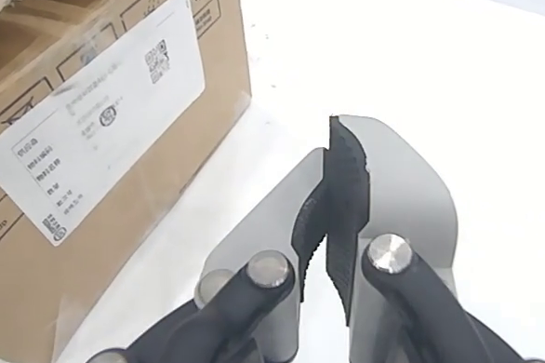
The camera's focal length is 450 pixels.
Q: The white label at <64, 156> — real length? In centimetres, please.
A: 12.6
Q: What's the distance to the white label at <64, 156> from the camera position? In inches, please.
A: 8.0
